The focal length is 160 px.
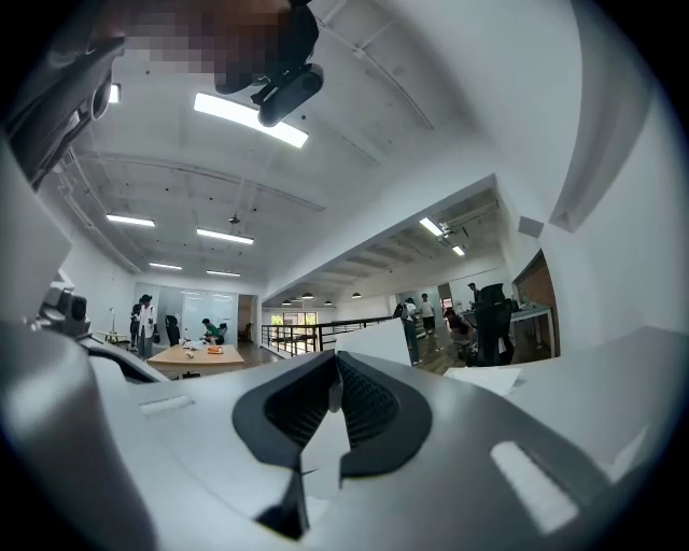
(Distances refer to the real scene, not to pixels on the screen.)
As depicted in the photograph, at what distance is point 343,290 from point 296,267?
209.8cm

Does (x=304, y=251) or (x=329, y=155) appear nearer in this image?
(x=329, y=155)

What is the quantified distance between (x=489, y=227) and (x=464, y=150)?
3.81 metres

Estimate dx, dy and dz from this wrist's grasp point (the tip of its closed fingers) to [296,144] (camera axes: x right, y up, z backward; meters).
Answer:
(-0.480, 1.453, -1.381)

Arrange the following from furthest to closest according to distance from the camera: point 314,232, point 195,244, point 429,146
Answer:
1. point 195,244
2. point 314,232
3. point 429,146

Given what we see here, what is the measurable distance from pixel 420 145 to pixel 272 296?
572.0cm

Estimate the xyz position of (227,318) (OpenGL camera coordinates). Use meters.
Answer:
(-4.288, -1.772, -5.298)

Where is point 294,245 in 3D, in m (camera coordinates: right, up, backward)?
(-1.313, 0.725, -4.461)

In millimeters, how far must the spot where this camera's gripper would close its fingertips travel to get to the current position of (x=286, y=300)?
5699

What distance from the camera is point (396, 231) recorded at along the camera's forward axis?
213.3 centimetres

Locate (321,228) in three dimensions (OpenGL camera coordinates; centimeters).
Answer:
(-41.5, 91.4, -337.8)

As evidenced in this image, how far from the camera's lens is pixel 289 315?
17.215ft

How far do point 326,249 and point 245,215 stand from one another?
2.20 metres

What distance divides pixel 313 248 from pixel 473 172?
10.083 feet

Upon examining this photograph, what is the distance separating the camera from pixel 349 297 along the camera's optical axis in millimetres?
5509

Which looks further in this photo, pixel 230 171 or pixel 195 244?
pixel 195 244

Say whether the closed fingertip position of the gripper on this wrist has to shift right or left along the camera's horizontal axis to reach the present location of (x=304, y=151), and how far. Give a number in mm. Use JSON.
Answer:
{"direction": "left", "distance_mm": 540}

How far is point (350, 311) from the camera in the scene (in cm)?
524.1

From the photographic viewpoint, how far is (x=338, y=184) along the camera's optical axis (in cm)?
280.4

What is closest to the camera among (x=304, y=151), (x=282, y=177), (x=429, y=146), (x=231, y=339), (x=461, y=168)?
(x=461, y=168)

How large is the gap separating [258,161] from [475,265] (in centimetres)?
654.9

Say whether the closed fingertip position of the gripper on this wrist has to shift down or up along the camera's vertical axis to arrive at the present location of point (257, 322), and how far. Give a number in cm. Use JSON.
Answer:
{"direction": "down", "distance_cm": 185.0}

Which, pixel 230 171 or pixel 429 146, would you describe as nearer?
pixel 429 146

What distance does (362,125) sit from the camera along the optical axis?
169.9cm

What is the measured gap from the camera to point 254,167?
2.21m

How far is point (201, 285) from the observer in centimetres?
514.9

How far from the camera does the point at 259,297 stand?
600.8 centimetres
